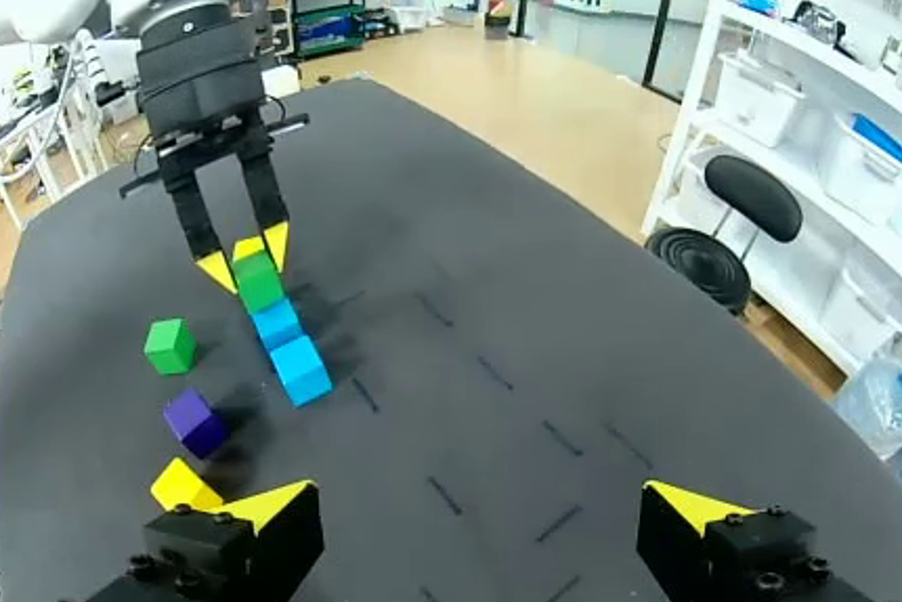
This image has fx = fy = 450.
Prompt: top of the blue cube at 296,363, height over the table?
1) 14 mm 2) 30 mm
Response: 2

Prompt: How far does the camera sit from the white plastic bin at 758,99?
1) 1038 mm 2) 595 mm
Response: 1

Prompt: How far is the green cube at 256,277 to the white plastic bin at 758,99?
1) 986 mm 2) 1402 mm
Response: 2

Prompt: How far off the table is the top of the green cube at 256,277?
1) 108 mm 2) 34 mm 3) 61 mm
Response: 3

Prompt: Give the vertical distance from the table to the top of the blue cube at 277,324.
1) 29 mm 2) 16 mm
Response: 1

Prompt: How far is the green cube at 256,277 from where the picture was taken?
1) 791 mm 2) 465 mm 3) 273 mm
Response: 3

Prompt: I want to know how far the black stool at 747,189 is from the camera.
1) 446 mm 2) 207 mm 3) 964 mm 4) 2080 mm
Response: 3

